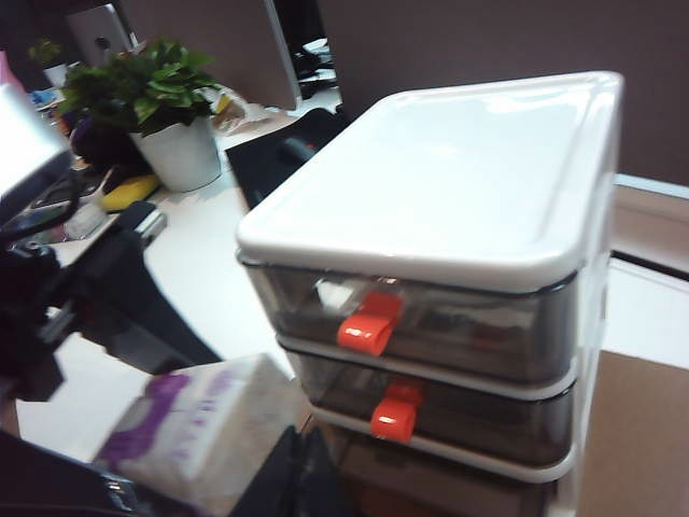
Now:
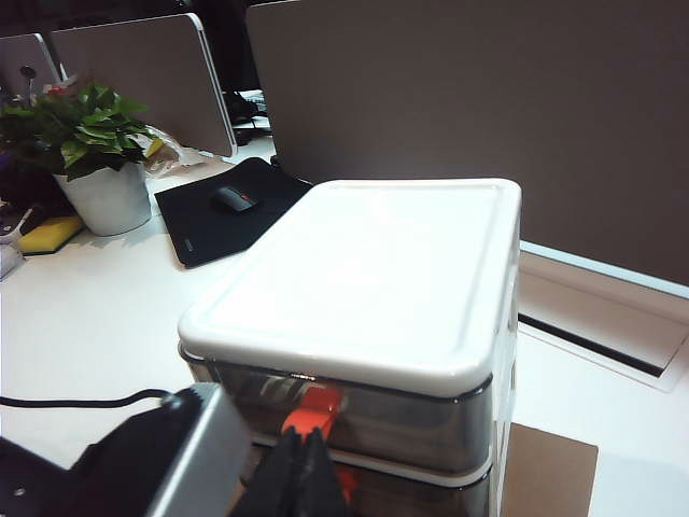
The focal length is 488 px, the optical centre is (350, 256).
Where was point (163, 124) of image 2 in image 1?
[229, 81]
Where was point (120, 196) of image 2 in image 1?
[191, 152]
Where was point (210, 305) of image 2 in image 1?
[269, 211]
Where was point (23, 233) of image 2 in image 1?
[104, 192]
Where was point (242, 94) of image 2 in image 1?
[306, 47]
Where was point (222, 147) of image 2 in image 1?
[286, 100]
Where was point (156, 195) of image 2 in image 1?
[226, 151]
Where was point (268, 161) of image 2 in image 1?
[333, 110]
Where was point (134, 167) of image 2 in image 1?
[202, 122]
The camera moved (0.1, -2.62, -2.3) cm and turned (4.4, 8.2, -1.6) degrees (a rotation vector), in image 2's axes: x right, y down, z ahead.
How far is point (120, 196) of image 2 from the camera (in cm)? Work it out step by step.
Match in image 1: (191, 152)
Lens distortion: small
Without the rotation = (191, 152) rotated by (-4.4, -8.2, 1.6) degrees = (115, 180)
Shift in y = 180 − 196 = -16 px
Pixels from centre = 180 − 256 = -76 px
Depth = (focal length × move down − pixels from centre × move ahead) / shift = (488 × (-2.62) − (-76) × (-2.3)) / (-16) = (-1278.56 − 174.8) / (-16) = -1453.36 / (-16) = 90.8 cm
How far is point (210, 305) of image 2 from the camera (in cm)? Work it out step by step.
Match in image 1: (269, 211)
Lens distortion: small
Without the rotation = (269, 211) rotated by (-4.4, -8.2, 1.6) degrees = (196, 244)
Shift in y = 244 − 305 = -61 px
Pixels from centre = 244 − 256 = -12 px
Depth = (focal length × move down − pixels from centre × move ahead) / shift = (488 × (-2.62) − (-12) × (-2.3)) / (-61) = (-1278.56 − 27.6) / (-61) = -1306.16 / (-61) = 21.4 cm
